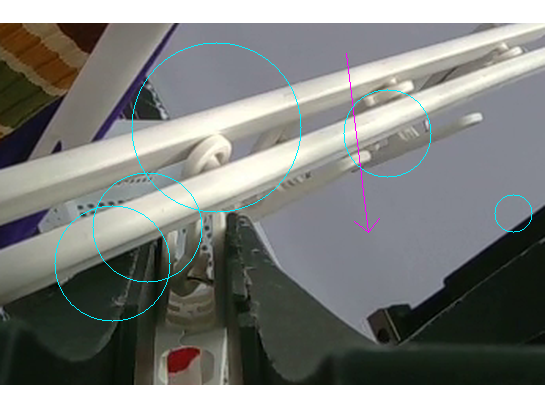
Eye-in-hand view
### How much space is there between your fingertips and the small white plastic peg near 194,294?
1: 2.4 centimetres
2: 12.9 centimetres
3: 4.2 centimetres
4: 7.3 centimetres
1

